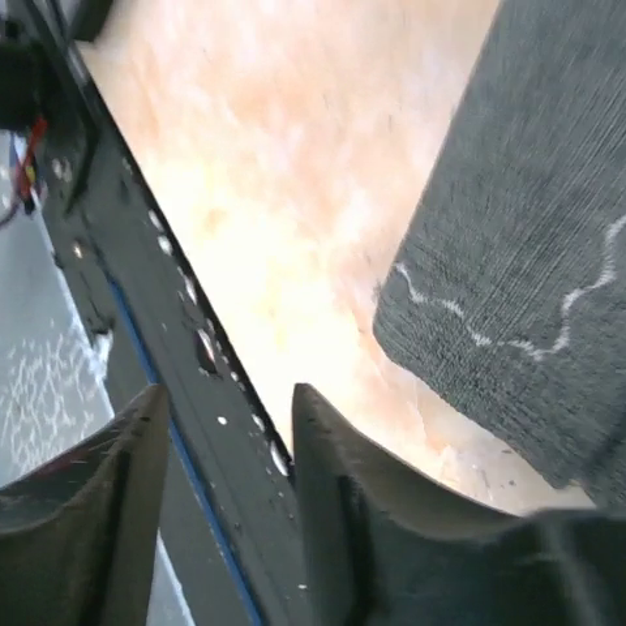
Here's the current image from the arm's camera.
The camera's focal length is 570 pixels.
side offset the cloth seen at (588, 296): Right by 0.087 m.
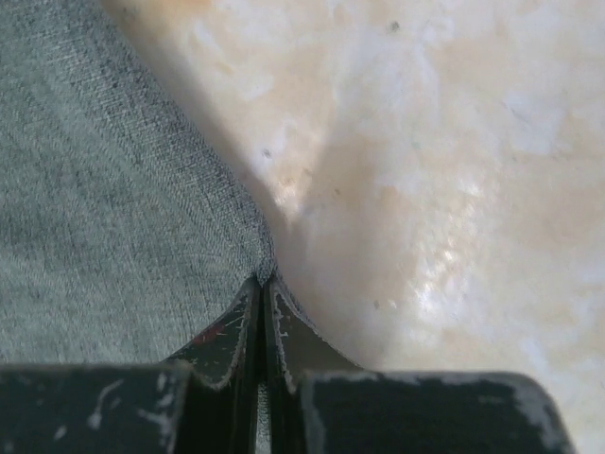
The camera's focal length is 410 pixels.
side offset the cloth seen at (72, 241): Left by 0.077 m.
